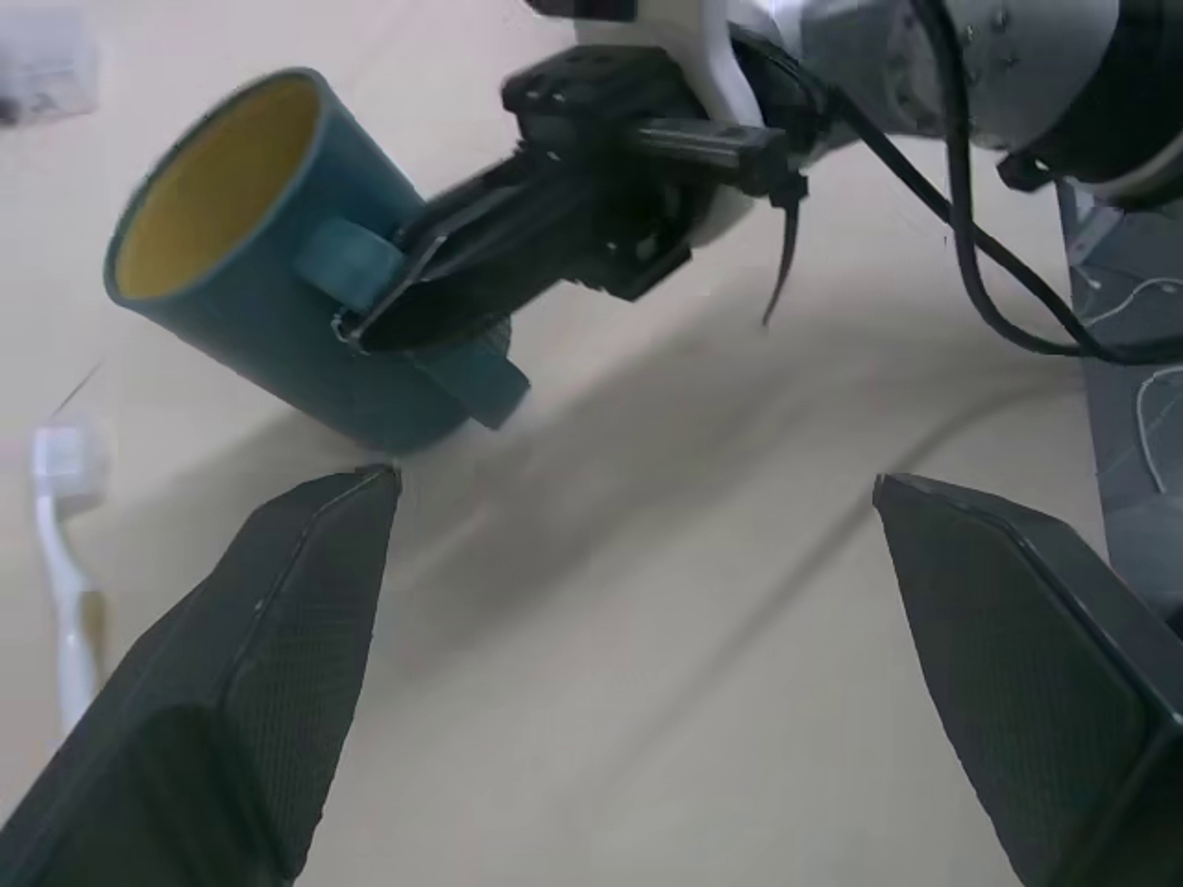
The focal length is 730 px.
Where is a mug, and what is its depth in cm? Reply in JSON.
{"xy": [278, 259], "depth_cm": 17.6}
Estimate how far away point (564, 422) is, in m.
0.279
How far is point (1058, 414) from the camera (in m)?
0.271
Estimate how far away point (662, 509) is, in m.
0.255
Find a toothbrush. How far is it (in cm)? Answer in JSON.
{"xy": [65, 555], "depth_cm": 26.0}
